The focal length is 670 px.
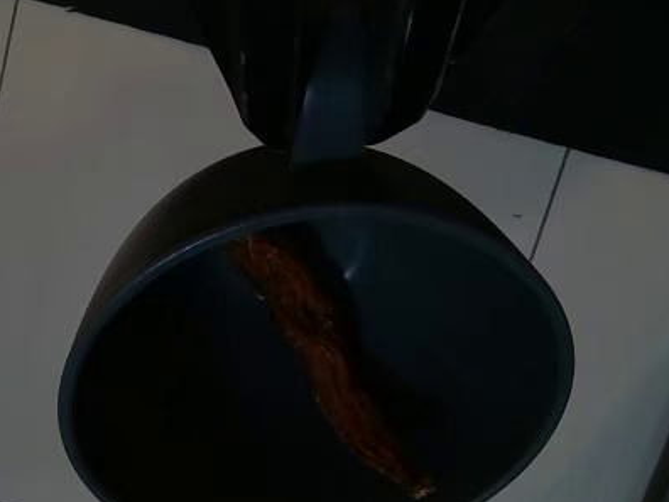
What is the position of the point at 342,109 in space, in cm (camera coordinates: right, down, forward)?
(0.1, -1.8, 8.6)

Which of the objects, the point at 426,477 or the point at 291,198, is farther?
the point at 426,477

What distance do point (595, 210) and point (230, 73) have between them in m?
0.708

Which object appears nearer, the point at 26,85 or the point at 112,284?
the point at 112,284

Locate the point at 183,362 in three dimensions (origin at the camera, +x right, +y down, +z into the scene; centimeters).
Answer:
(-4.1, 3.0, 18.0)

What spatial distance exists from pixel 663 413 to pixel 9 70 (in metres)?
0.798

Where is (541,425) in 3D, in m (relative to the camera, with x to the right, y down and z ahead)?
(0.045, 0.038, 0.154)

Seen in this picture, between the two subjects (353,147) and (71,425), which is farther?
(71,425)

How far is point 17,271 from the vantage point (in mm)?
706

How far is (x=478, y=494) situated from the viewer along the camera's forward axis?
0.537ft

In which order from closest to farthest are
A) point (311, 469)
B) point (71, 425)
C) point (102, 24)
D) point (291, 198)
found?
point (291, 198)
point (71, 425)
point (311, 469)
point (102, 24)

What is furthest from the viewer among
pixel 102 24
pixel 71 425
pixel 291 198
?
pixel 102 24

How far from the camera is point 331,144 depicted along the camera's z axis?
92 millimetres

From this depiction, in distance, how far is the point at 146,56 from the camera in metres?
0.661

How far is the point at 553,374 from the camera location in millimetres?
150

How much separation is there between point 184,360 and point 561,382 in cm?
9.4

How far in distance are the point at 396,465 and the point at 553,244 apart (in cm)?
61.1

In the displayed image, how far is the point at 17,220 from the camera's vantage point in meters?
0.694

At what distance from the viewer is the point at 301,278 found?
168 millimetres

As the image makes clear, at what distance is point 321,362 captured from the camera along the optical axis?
17.0cm

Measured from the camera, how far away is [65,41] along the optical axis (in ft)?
2.146

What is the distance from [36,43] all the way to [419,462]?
0.641 m

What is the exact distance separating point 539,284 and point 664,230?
0.687 meters
